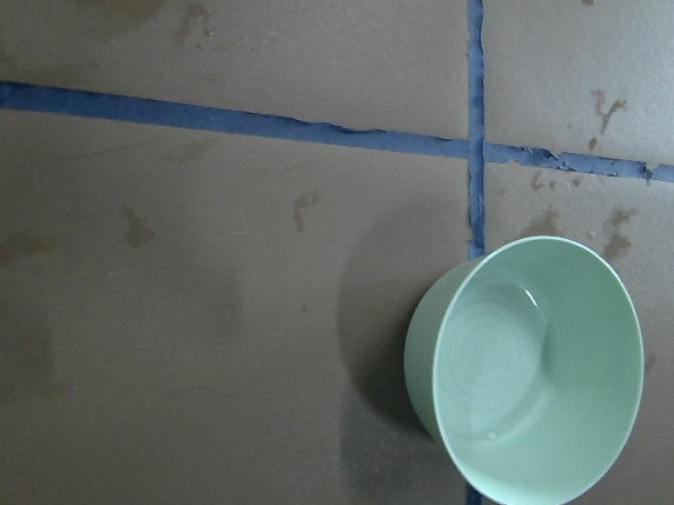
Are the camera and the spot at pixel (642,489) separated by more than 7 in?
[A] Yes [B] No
[A] Yes
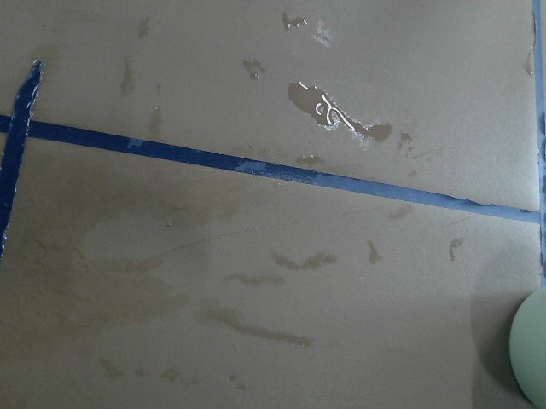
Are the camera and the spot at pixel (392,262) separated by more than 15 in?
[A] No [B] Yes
[A] No
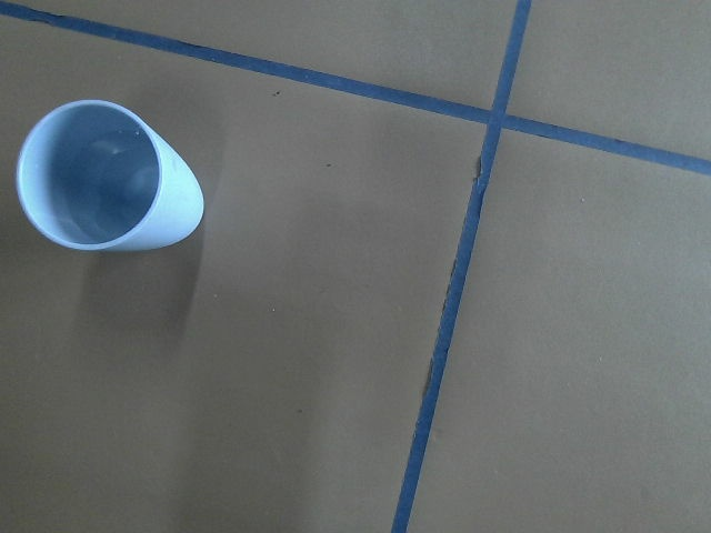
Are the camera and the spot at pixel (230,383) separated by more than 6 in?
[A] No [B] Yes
[B] Yes
